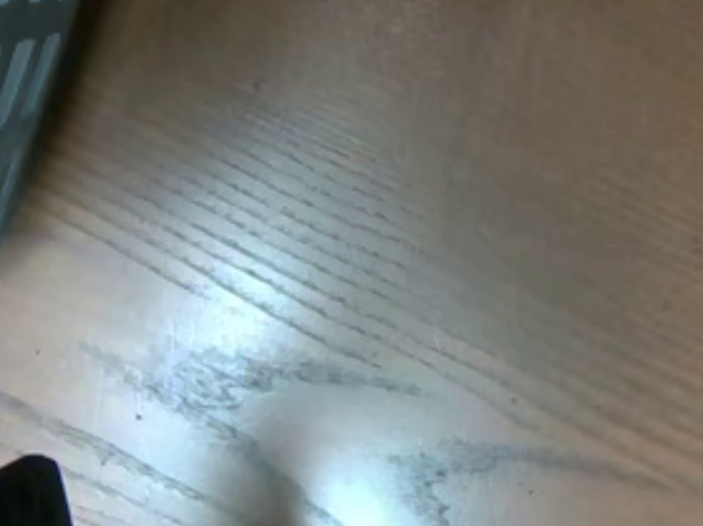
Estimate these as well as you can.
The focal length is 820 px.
Pixel 205,101 has a depth from the camera of 0.290 m.
The distance from the camera to pixel 137,459 is 0.332 m.
distance from pixel 28,232 to pixel 205,101 is roughly 0.081 m
The distance of pixel 137,459 from pixel 593,235 is about 0.194 m.
From the viewpoint of this photo, pixel 454,522 is 0.329 m away.
